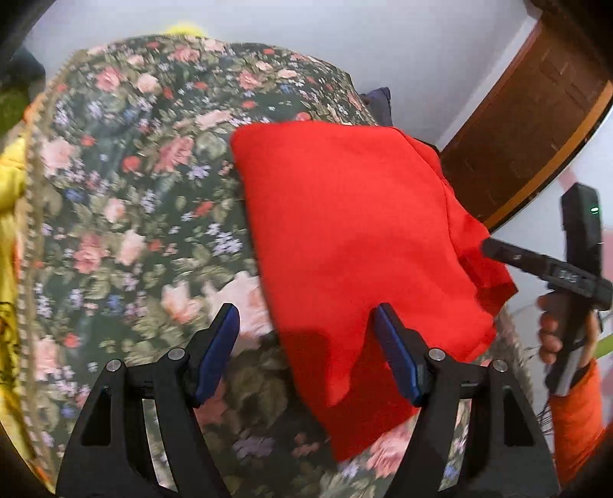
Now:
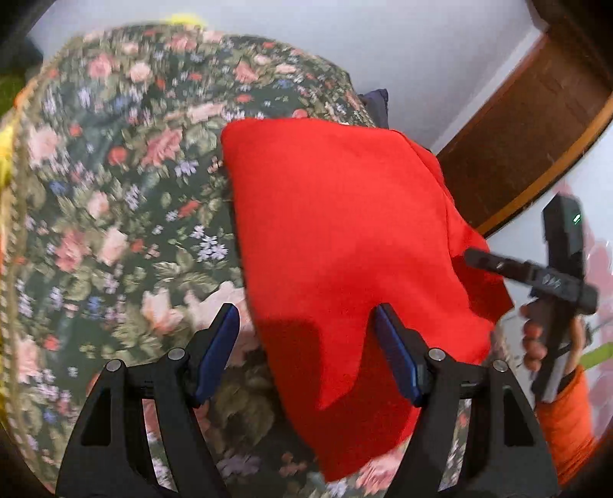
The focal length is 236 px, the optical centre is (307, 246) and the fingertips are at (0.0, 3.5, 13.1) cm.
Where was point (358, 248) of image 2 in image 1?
[360, 247]
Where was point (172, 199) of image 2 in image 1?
[187, 201]
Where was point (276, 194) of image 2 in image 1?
[283, 197]
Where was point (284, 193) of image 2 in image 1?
[289, 196]
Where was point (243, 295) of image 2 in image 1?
[257, 282]
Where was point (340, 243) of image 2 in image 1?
[342, 242]
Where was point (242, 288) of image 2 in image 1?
[256, 277]
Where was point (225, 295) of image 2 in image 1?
[240, 283]
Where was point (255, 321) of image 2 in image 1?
[268, 306]
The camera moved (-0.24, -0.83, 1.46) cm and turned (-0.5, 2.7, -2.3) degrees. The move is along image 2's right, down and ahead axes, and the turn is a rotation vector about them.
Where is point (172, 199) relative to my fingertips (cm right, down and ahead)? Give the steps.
In image 1: (187, 201)
Lens distortion: too large to triangulate
Estimated depth ≈ 20.6 cm
Right of the camera ≈ -13.5 cm
Down from the camera ≈ -4.8 cm
Offset = (right, down, depth) − fingertips = (-13.5, -4.8, 20.6) − (0.0, 3.5, 13.1) = (-13.5, -8.3, 7.5) cm
Between the fingers? no
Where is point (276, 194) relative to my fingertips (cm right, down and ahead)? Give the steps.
In image 1: (283, 197)
Lens distortion: small
With the camera's turn undone = (283, 197) rotated by (0.5, -2.7, 2.3) degrees = (274, 193)
Parallax in x = 274 − 276 = -2 px, too small to triangulate
Estimated depth ≈ 13.2 cm
Right of the camera = (x − centre x) × depth ÷ focal length = (276 − 307) × 13.2 ÷ 236 = -1.7 cm
Down from the camera = (y − centre y) × depth ÷ focal length = (194 − 246) × 13.2 ÷ 236 = -2.9 cm
Offset = (right, down, depth) − fingertips = (-1.7, -2.9, 13.2) − (0.0, 3.5, 13.1) = (-1.7, -6.4, 0.1) cm
Between the fingers? no
